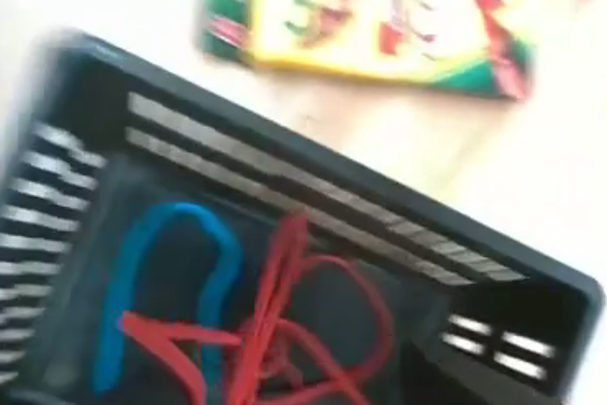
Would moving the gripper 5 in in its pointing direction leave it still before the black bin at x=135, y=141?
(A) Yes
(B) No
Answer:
B
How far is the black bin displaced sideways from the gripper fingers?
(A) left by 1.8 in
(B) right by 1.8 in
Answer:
A
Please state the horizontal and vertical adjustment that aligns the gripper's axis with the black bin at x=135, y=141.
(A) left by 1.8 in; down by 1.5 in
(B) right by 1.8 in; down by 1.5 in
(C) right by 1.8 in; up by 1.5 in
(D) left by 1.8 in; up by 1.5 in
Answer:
D
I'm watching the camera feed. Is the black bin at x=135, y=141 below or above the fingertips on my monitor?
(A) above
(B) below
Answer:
A
